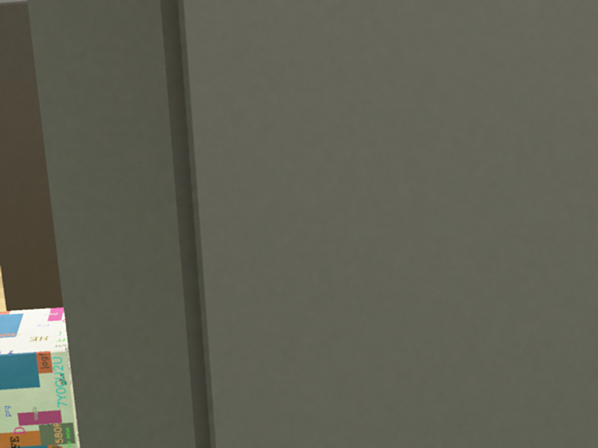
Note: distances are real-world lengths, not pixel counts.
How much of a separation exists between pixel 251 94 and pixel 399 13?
3.5cm

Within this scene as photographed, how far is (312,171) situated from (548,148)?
0.06m

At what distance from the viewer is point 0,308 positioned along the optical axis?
3.54 metres

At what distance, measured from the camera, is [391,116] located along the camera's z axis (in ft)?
0.86

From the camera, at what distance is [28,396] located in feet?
2.49

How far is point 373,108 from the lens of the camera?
0.26m

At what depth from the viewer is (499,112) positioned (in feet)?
0.89

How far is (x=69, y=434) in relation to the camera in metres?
0.77

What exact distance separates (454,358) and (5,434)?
21.08 inches

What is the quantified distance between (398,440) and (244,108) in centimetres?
9.1

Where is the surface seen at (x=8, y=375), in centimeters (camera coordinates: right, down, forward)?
(-17.7, 9.2, 75.3)

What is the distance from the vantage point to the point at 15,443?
770 mm

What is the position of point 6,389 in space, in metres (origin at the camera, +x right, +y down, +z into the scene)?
(-0.179, 0.101, 0.756)

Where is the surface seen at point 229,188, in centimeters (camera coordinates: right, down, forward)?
(-1.4, -0.7, 25.6)

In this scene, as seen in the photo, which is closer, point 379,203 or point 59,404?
point 379,203

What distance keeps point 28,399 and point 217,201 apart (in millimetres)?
538

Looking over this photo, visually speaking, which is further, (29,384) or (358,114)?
(29,384)

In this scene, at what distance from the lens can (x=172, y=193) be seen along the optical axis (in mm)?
261

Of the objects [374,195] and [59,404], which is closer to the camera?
[374,195]

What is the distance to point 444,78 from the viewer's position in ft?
0.87
